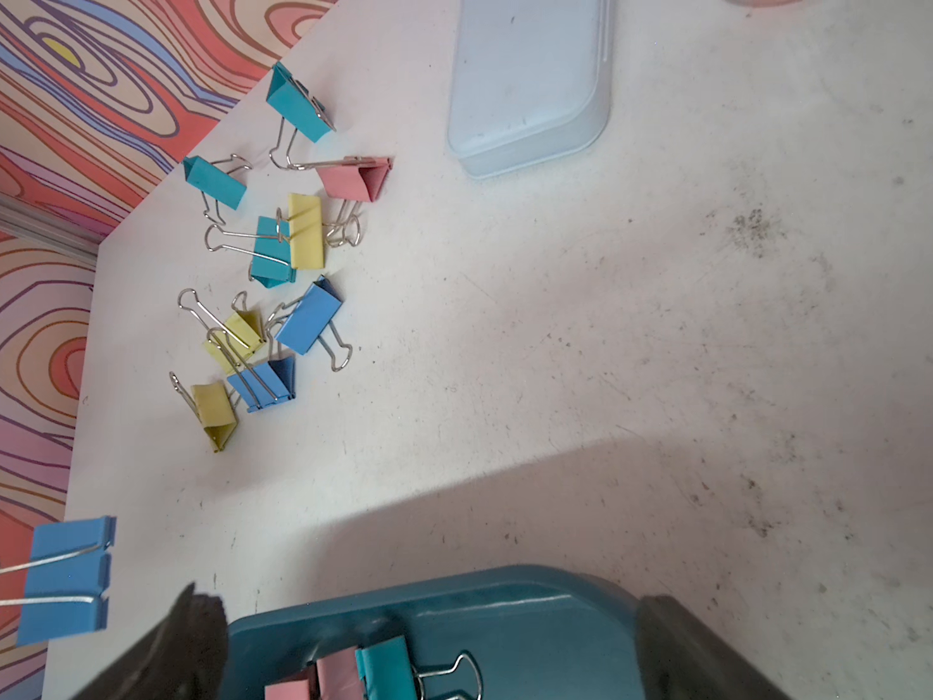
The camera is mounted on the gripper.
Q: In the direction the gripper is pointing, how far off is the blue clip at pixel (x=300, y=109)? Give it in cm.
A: Approximately 34.9 cm.
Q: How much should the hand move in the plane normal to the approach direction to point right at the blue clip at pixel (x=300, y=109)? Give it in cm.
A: Left by 11.8 cm, then up by 11.8 cm.
